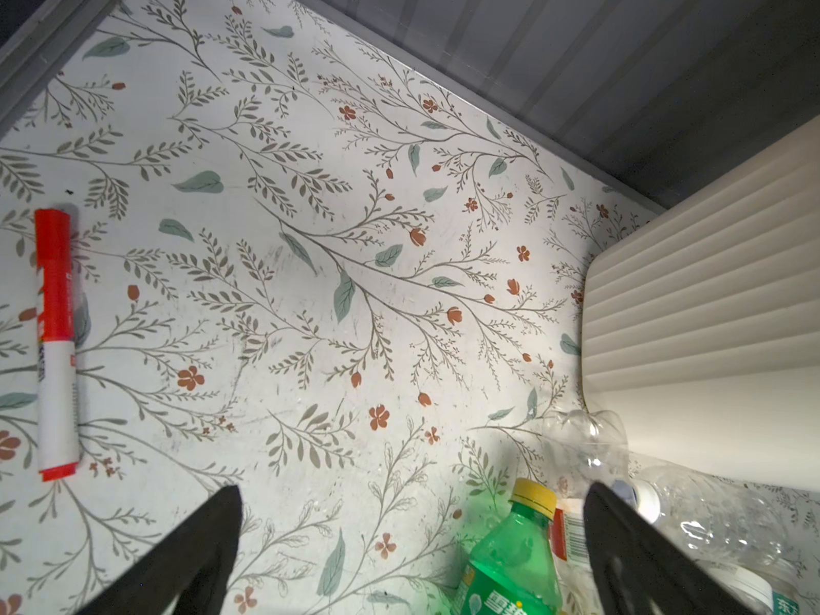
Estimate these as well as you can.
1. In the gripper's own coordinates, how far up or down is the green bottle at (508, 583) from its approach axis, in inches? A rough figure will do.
down by 6 inches
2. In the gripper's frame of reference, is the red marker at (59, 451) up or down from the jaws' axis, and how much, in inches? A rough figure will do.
down by 2 inches
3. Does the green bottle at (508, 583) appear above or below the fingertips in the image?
below
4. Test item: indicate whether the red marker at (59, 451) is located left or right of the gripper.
left
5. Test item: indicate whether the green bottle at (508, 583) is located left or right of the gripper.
right
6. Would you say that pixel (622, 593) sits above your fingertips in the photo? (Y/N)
N
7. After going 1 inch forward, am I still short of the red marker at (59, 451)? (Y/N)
Y
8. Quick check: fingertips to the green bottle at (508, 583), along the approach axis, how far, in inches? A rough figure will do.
2 inches
